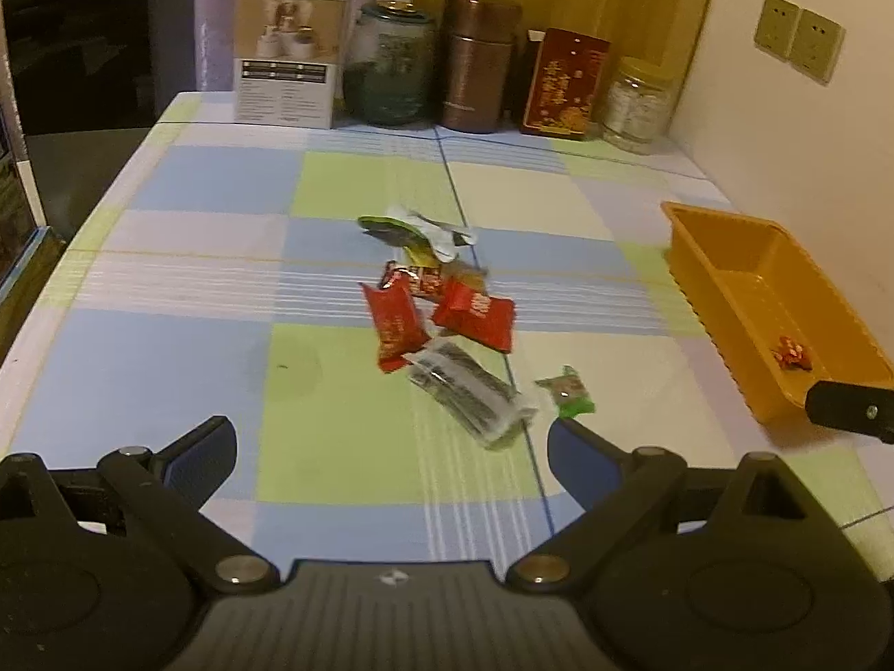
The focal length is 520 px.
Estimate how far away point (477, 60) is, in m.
0.633
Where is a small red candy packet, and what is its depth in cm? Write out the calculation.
Position in the image: (473, 314)
Edges: (442, 301), (512, 328)
Size in pixels = √((512 - 442)² + (328 - 301)²) = 75 px
Actual size ≈ 6.0 cm
Depth = focal length × actual size / size in pixels = 520 × 6.0 / 75 = 41.6 cm
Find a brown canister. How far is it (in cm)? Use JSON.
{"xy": [480, 23], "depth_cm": 60.2}
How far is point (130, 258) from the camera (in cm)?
41.5
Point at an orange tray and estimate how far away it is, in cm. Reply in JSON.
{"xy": [750, 283], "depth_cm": 50.2}
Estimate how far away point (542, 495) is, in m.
0.296
